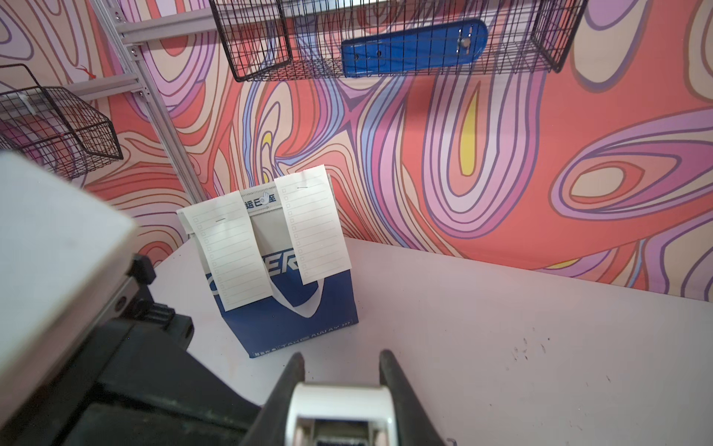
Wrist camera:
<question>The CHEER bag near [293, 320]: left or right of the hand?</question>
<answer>Left</answer>
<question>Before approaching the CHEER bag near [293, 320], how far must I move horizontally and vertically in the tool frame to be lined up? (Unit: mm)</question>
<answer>Left by 86 mm, then down by 223 mm</answer>
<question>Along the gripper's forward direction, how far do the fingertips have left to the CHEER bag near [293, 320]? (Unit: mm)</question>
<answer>232 mm</answer>
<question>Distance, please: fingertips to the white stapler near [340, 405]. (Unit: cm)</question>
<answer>2.3 cm</answer>
